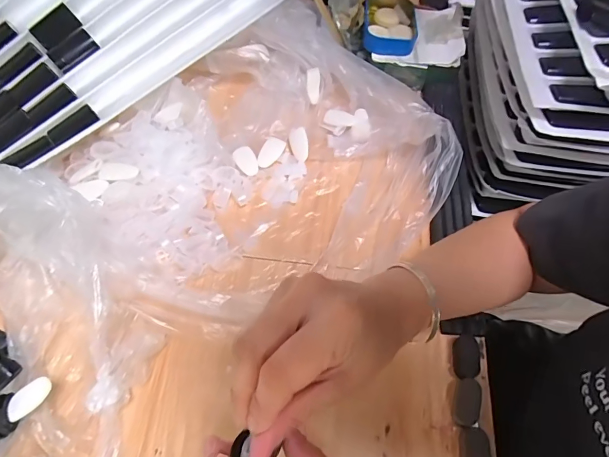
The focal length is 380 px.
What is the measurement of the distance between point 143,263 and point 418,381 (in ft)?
0.933

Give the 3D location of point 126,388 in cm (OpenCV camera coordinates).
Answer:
(-15.0, 13.5, 32.2)

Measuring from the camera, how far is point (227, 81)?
543mm

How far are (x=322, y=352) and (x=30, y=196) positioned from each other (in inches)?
10.71

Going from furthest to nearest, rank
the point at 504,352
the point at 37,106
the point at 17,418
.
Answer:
1. the point at 37,106
2. the point at 504,352
3. the point at 17,418

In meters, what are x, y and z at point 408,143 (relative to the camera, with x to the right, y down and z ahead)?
(0.123, -0.101, 0.449)

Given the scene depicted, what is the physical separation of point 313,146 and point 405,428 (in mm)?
328

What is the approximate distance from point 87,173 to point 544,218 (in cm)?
45.8

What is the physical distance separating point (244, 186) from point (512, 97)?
33.8 cm

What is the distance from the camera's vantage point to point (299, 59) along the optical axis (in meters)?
0.503

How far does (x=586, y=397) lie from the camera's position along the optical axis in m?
0.266

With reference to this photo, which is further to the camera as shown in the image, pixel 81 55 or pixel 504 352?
pixel 81 55

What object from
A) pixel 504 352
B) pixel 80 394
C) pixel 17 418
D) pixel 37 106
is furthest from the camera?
pixel 37 106

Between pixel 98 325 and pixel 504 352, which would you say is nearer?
pixel 98 325

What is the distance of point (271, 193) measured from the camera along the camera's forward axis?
444 millimetres

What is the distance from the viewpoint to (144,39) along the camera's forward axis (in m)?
0.490

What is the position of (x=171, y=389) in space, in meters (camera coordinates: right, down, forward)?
(-0.121, 0.146, 0.345)

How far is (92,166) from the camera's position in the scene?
0.437 metres

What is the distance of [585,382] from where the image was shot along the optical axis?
0.270 meters

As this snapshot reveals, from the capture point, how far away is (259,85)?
522 millimetres

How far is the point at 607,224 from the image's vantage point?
0.810ft

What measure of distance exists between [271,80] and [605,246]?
1.341 ft
